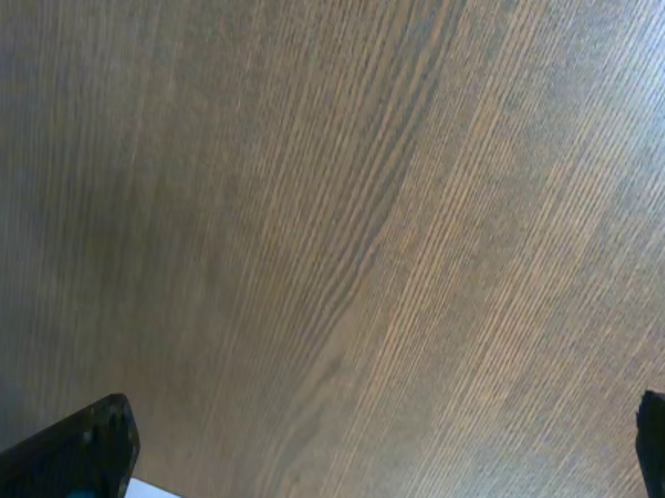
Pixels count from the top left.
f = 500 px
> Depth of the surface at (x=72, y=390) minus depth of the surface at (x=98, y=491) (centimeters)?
27.2 centimetres.
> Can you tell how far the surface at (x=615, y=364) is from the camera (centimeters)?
25.9 centimetres.
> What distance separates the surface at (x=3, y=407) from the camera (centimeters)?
38.2 centimetres.
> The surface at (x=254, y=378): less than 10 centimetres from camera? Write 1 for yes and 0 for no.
0
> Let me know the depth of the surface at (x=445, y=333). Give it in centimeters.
27.8 centimetres.
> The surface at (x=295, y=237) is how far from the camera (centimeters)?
28.3 centimetres.
